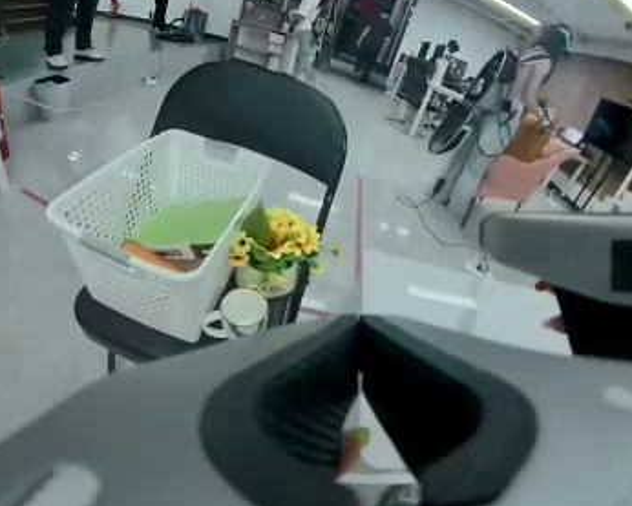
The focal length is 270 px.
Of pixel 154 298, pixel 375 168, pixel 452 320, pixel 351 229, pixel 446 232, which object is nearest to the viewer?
pixel 154 298

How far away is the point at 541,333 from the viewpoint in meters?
0.652

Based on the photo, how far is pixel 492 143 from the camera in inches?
59.87

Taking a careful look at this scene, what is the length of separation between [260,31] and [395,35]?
2.863 metres

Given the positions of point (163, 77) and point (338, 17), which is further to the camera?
point (338, 17)

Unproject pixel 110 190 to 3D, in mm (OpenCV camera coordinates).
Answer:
(-364, -89, 430)

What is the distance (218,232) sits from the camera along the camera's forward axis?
1.663 ft

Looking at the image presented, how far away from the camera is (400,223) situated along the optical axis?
1.674 m

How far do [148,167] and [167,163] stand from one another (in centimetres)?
6.8

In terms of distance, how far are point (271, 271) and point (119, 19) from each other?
17.992 feet

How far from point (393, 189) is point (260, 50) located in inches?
119.56

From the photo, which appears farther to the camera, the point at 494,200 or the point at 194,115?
the point at 494,200

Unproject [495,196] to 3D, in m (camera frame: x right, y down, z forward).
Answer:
(1.285, -0.354, 1.700)

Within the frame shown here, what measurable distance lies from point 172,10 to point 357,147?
12.028 ft

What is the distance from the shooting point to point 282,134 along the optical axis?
554 millimetres

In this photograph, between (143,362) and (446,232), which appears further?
(446,232)

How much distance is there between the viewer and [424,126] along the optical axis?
351.4 cm

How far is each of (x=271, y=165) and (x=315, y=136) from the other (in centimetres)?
11.3

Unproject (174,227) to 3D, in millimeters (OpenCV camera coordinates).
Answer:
(-292, -42, 551)

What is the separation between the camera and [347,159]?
2.140 m

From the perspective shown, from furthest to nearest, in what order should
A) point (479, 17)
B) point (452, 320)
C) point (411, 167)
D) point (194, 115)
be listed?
point (479, 17), point (411, 167), point (452, 320), point (194, 115)

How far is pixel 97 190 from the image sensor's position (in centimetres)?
39.8

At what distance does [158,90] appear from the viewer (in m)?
2.134
